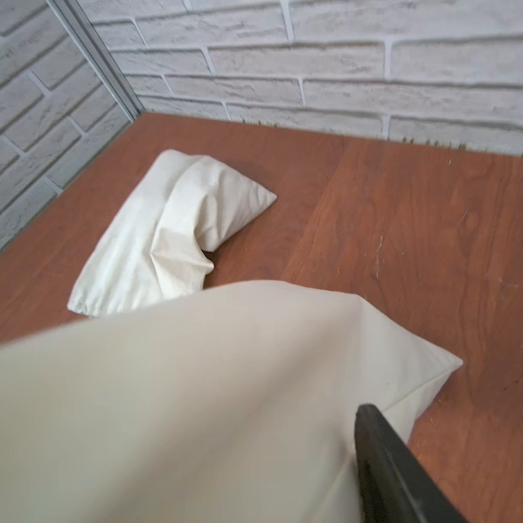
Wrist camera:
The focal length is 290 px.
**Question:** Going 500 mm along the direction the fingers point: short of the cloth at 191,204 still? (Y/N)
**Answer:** N

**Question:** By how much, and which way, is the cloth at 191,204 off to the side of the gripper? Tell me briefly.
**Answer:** Estimate: 115 mm to the left.

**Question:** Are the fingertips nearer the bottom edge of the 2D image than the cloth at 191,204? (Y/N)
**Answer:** Y.

